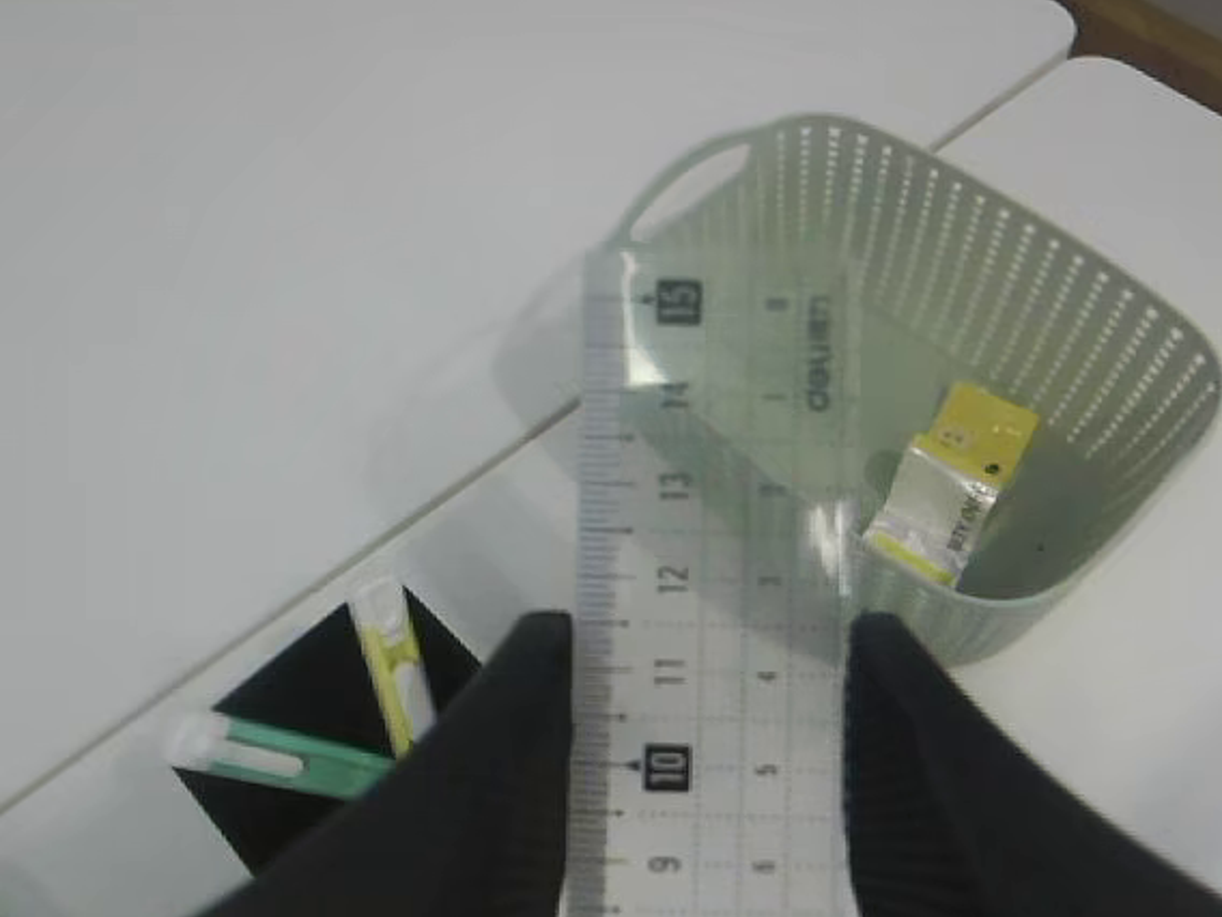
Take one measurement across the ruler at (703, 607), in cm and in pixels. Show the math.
Real size: about 2.9 cm
Opposite edges: (577, 607), (840, 607)
Size in pixels = 840 - 577 = 263 px
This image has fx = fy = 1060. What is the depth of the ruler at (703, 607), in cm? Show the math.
Depth = focal length * real size / size in pixels = 1060 * 2.9 / 263 = 11.7 cm
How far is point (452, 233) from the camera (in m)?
0.529
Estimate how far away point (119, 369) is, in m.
0.483
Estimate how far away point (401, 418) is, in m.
0.467
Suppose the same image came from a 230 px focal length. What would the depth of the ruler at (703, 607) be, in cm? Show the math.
Depth = focal length * real size / size in pixels = 230 * 2.9 / 263 = 2.5 cm
